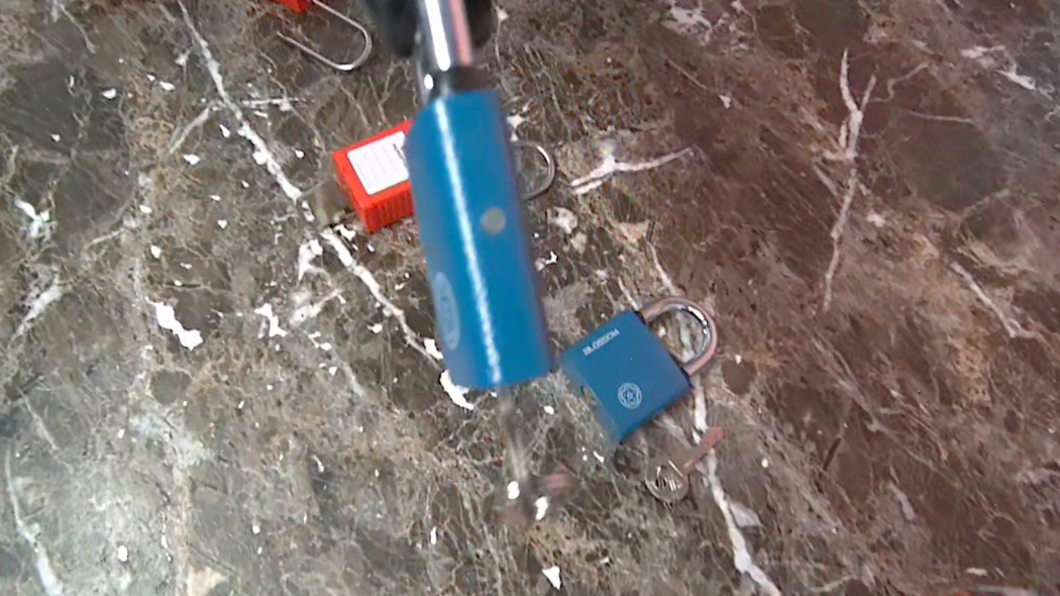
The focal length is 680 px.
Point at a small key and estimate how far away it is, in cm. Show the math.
Location: (672, 470)
Edge pixels: (657, 496), (714, 427)
Size in pixels = √((714 − 657)² + (496 − 427)²) = 89 px
True size ≈ 3.9 cm
Depth = focal length × true size ÷ size in pixels = 680 × 3.9 ÷ 89 = 29.8 cm
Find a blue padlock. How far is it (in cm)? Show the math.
Location: (619, 361)
Edge pixels: (617, 315), (678, 400)
Size in pixels = √((678 − 617)² + (400 − 315)²) = 105 px
True size ≈ 4.4 cm
Depth = focal length × true size ÷ size in pixels = 680 × 4.4 ÷ 105 = 28.5 cm
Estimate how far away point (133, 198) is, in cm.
35.2
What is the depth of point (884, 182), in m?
0.36
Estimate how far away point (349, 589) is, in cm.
27.1
